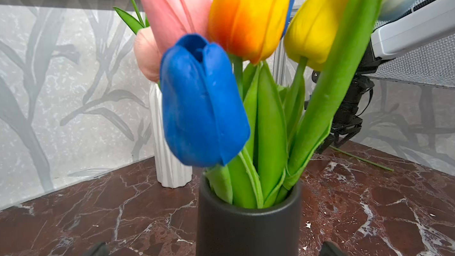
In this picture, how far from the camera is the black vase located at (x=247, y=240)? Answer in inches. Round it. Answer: Around 5 inches.
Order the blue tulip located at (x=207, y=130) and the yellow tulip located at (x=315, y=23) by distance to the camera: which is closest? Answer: The blue tulip.
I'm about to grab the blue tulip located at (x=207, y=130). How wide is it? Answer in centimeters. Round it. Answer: Around 3 centimeters.
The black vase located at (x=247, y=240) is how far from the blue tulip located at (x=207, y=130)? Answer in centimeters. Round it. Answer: Around 9 centimeters.
